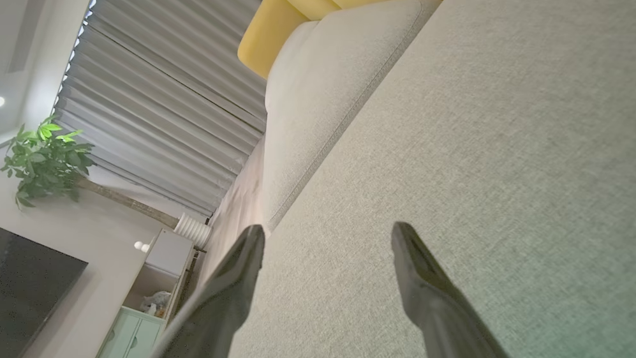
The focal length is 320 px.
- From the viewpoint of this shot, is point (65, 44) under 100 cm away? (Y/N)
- N
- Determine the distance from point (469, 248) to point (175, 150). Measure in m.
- Somewhere around 4.080 m.
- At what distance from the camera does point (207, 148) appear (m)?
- Looks like 3.838 m.
